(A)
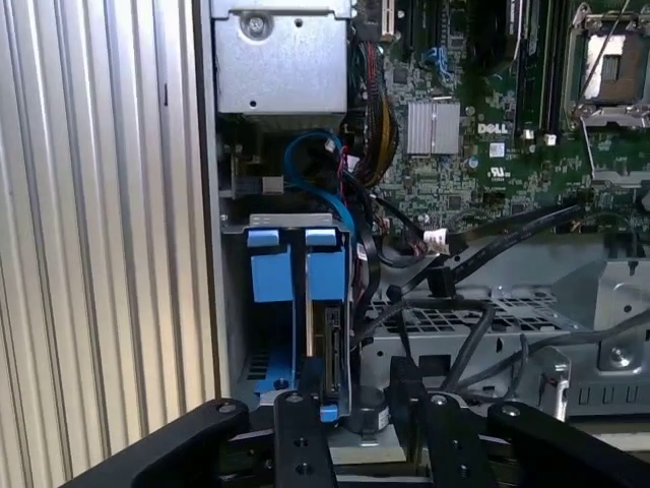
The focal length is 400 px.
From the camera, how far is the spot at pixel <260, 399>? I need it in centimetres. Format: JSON {"value_cm": 24.4}
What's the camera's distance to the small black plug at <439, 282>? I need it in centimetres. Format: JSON {"value_cm": 18.8}
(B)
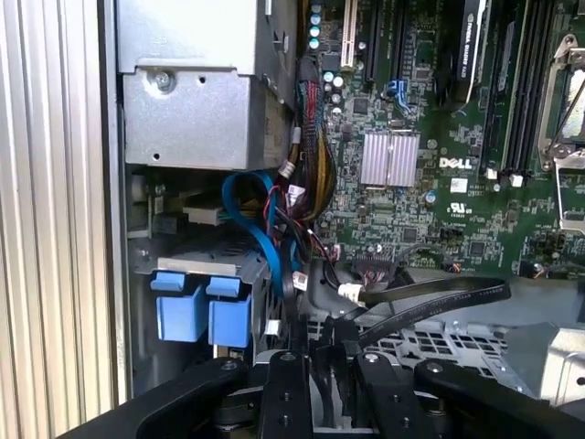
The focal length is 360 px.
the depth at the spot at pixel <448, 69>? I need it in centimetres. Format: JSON {"value_cm": 23.7}
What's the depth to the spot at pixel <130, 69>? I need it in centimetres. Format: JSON {"value_cm": 16.9}
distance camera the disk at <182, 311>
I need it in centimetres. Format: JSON {"value_cm": 19.9}
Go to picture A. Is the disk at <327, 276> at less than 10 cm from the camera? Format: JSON {"value": false}
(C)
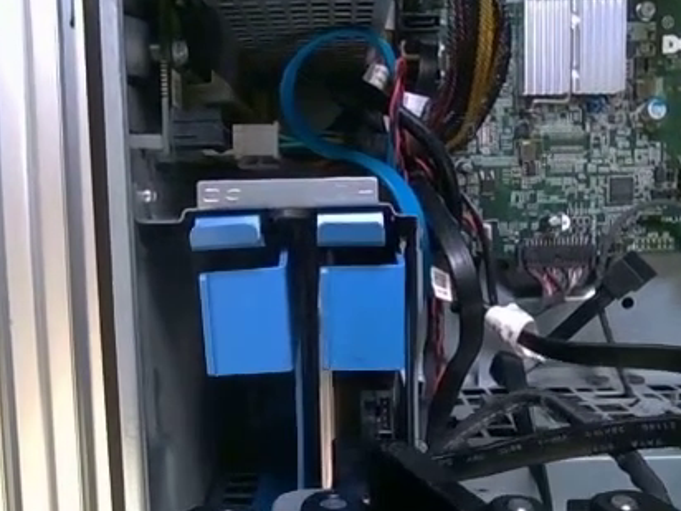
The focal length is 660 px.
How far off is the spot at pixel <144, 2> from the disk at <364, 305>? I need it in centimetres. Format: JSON {"value_cm": 9.4}
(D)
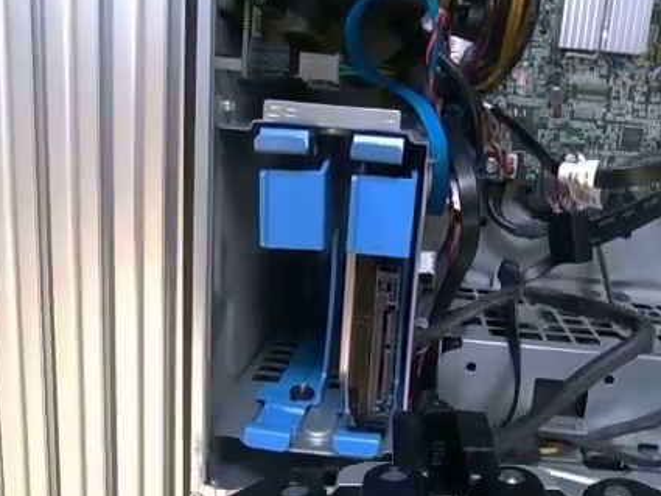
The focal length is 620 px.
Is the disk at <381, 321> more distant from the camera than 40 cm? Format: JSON {"value": false}
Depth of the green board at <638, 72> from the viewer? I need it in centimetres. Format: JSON {"value_cm": 30.0}
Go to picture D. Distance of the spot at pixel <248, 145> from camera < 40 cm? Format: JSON {"value": true}
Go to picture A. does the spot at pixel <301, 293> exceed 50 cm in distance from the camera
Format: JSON {"value": false}
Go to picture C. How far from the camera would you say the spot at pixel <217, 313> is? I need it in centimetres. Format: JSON {"value_cm": 15.9}
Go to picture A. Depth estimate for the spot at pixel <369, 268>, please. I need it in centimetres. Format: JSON {"value_cm": 25.1}
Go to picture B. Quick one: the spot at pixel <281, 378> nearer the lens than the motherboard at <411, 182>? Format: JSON {"value": true}
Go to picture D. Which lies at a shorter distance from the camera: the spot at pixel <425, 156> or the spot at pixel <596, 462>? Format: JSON {"value": "spot at pixel <425, 156>"}
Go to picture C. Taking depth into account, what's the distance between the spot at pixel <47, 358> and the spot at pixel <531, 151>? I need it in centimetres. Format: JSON {"value_cm": 25.0}
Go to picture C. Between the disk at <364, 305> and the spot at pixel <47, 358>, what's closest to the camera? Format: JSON {"value": "disk at <364, 305>"}
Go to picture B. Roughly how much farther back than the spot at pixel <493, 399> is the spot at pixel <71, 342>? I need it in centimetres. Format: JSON {"value_cm": 30.5}
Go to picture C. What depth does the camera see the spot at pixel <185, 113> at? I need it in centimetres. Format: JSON {"value_cm": 17.2}
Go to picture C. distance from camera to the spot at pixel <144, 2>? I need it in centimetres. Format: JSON {"value_cm": 16.4}
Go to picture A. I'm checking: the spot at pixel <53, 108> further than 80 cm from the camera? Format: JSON {"value": false}
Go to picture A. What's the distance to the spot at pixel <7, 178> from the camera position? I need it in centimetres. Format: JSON {"value_cm": 35.1}
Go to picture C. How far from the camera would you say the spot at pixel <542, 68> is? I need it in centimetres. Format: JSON {"value_cm": 28.2}
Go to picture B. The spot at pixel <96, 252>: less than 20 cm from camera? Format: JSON {"value": false}
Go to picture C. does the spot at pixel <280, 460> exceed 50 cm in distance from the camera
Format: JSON {"value": false}
